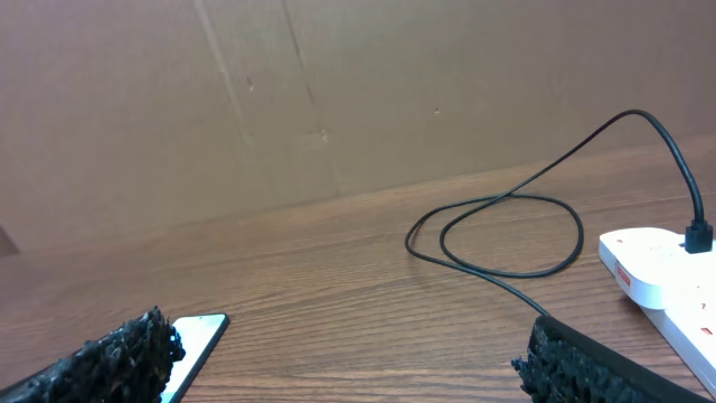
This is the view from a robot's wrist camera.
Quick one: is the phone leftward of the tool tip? Yes.
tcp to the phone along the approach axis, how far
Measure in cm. 23.7 cm.
